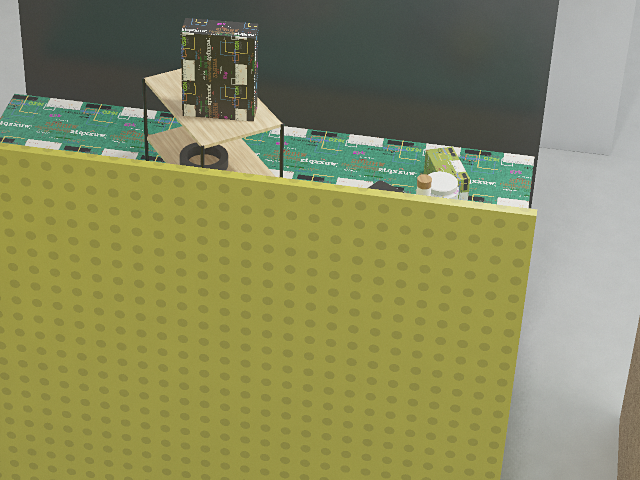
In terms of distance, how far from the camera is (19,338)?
3399 mm

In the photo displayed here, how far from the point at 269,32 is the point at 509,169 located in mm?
673

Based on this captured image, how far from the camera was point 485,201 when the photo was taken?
12.737 feet

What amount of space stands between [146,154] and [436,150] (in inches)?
26.60

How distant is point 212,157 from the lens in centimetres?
370.7

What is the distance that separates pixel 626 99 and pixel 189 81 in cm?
264.1

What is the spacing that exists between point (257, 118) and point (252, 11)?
579 millimetres

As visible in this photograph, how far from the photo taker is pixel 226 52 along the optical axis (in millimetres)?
3451

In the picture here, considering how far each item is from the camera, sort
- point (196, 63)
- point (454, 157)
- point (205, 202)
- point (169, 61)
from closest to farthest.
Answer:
point (205, 202) → point (196, 63) → point (454, 157) → point (169, 61)

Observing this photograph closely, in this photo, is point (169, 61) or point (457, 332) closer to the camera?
point (457, 332)

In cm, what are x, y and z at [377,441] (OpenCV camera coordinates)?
(11.7, 41.0, 340.4)

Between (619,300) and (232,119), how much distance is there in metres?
1.781

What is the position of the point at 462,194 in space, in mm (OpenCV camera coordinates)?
(327, -105, 3848)

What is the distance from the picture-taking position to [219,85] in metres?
3.502

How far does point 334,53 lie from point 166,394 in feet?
3.530

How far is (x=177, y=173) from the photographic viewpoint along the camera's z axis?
308.0 centimetres

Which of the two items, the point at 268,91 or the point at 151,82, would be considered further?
the point at 268,91

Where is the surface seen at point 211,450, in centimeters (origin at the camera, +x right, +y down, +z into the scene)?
(-22.7, 44.0, 350.1)

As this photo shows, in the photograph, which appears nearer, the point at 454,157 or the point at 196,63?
the point at 196,63

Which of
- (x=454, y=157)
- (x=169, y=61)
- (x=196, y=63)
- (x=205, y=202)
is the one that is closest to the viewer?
(x=205, y=202)

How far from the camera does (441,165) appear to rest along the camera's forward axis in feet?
12.675

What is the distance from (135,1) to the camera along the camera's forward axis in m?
4.095

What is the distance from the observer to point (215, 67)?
3476mm
